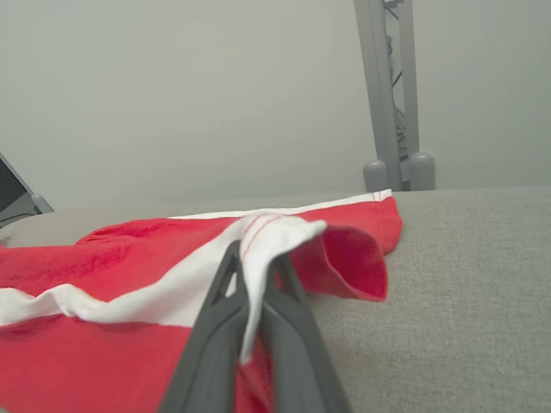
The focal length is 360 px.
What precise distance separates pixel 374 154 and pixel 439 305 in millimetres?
425

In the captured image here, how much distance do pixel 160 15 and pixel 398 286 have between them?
21.63 inches

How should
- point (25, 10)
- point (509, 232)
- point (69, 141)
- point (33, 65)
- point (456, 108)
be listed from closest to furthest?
1. point (509, 232)
2. point (456, 108)
3. point (25, 10)
4. point (33, 65)
5. point (69, 141)

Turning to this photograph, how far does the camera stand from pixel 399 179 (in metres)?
0.633

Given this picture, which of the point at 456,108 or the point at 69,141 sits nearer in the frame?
the point at 456,108

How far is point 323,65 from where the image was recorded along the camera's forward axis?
0.545 metres

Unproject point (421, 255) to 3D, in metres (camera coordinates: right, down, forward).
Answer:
(0.105, 0.035, 0.264)

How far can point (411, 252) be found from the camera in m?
0.269

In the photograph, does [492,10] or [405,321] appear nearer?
[405,321]

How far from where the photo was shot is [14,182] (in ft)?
5.734

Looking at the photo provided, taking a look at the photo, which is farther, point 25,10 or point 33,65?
point 33,65

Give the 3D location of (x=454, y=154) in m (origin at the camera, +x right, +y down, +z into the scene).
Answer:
(0.281, -0.082, 0.583)

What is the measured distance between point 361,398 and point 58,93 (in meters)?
0.814

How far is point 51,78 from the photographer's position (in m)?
0.710

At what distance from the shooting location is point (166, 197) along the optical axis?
82.7cm

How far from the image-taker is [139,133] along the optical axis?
2.414 ft

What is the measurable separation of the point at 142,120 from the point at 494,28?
0.596 metres

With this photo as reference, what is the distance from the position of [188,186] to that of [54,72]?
0.351m

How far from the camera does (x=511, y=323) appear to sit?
20.3 cm

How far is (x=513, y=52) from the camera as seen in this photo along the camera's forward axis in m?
0.473

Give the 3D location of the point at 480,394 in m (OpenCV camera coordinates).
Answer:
(0.101, 0.093, 0.177)

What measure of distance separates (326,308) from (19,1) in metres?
0.763

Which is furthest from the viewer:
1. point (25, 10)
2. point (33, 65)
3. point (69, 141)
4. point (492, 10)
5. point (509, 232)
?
point (69, 141)
